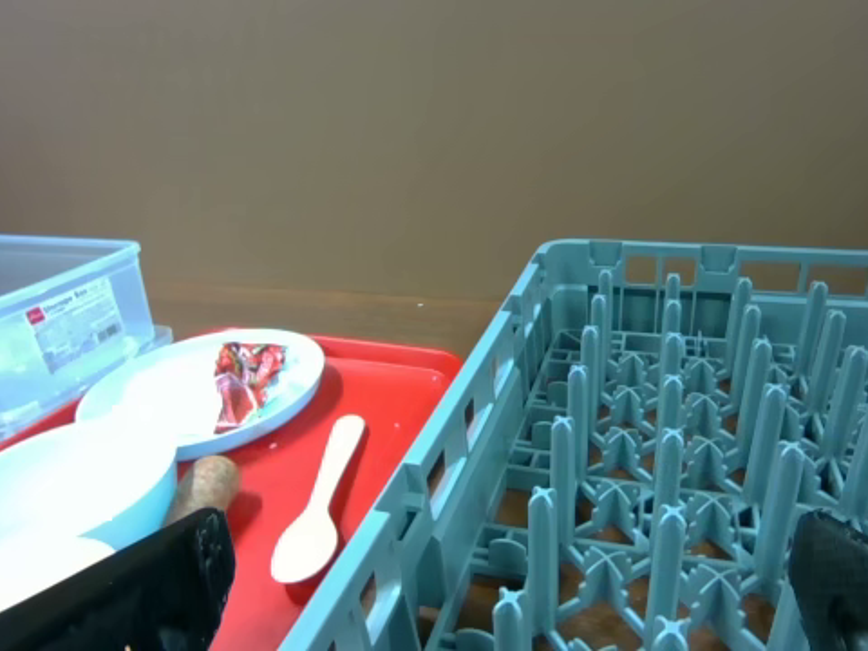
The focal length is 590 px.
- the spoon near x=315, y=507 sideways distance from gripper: Left: 12.1 centimeters
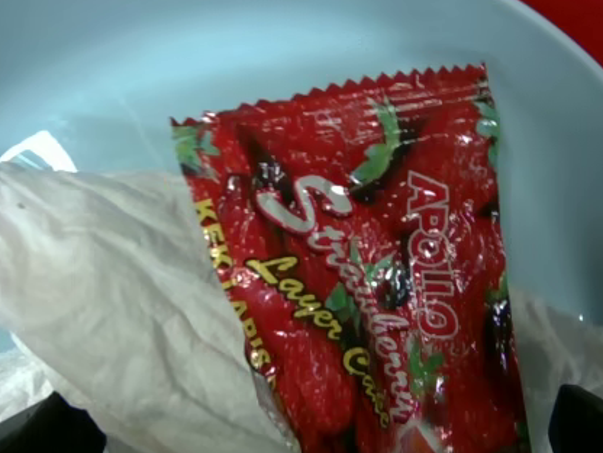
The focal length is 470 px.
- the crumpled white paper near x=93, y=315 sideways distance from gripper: Left: 4.5 centimeters
